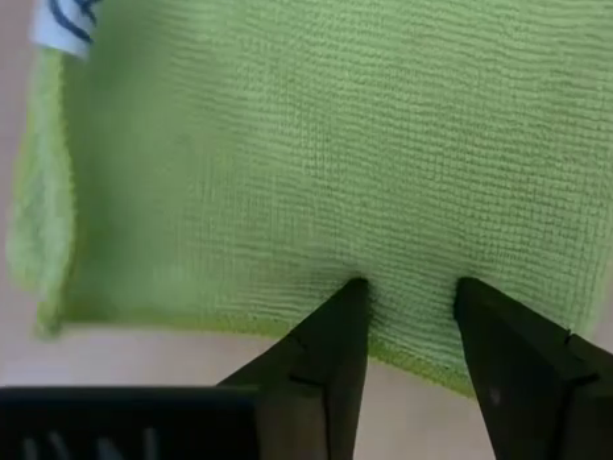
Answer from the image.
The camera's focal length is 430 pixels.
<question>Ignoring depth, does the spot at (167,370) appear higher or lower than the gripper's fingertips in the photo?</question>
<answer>lower</answer>
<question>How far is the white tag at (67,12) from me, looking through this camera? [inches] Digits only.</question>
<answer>3.7</answer>
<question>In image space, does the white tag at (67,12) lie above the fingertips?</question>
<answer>yes</answer>
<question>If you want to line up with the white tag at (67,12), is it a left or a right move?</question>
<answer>left</answer>
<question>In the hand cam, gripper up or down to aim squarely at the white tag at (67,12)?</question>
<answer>up</answer>
